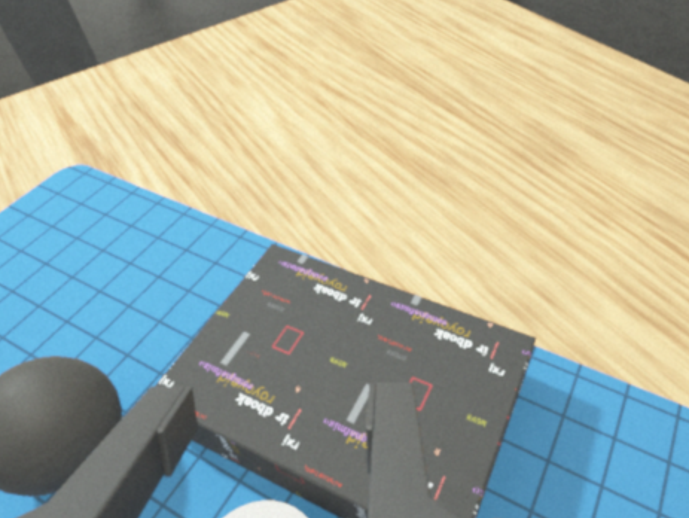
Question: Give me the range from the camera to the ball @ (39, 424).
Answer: 22.3 centimetres

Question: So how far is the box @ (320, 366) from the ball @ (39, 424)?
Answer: 10.9 centimetres

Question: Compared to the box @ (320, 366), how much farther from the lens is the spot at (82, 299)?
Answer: 8.6 centimetres

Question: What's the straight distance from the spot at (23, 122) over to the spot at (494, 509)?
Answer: 45.0 centimetres

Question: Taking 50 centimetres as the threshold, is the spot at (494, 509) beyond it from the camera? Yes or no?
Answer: No

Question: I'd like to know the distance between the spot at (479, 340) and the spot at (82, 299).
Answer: 22.8 centimetres

